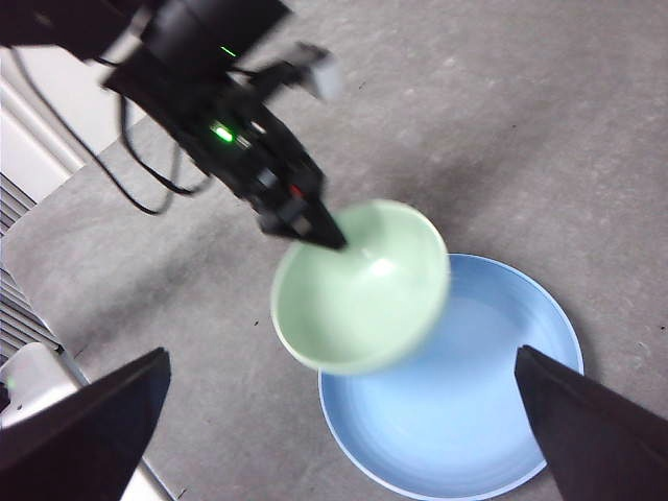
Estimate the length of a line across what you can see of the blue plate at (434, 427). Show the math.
Physical size ≈ 19.0 cm
Edges: (370, 476), (558, 306)
Size in the image = √((558 − 370)² + (476 − 306)²) = 253 px
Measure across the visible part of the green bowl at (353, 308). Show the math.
Physical size ≈ 13.7 cm
Edges: (283, 344), (441, 238)
Size in the image = √((441 − 283)² + (344 − 238)²) = 190 px
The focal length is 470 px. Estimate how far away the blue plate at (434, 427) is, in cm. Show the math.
Depth = focal length × physical size / size in the image = 470 × 19.0 / 253 = 35.3 cm
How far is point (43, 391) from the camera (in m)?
0.502
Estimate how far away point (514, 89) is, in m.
0.552
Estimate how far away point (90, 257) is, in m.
0.611
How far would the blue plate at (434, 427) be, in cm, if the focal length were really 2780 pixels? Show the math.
Depth = focal length × physical size / size in the image = 2780 × 19.0 / 253 = 208.8 cm
